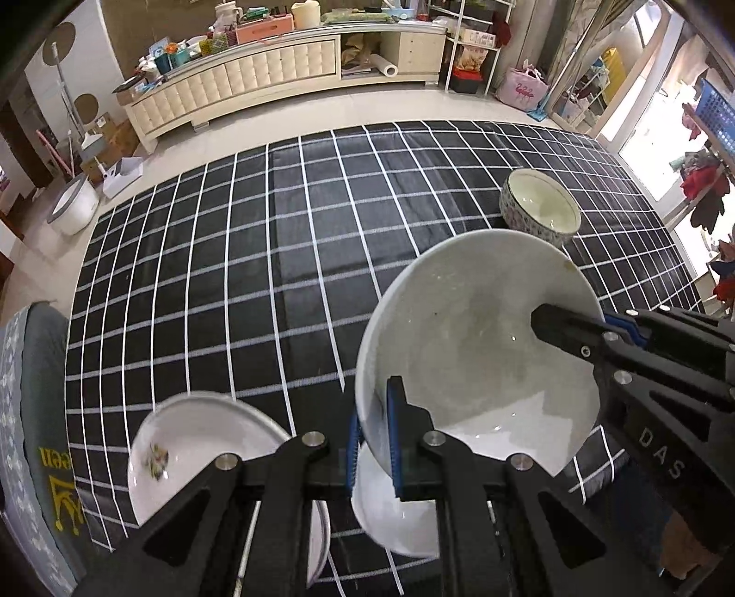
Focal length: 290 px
(1) If you measured from the camera, would pixel x=417, y=439 or pixel x=152, y=409 be closer?
Solution: pixel x=417, y=439
(2) If you measured from the camera, would pixel x=271, y=112 or pixel x=200, y=337 be closer?
Solution: pixel x=200, y=337
(3) If you measured from the camera, would pixel x=505, y=142 or pixel x=529, y=403 be closer?
Solution: pixel x=529, y=403
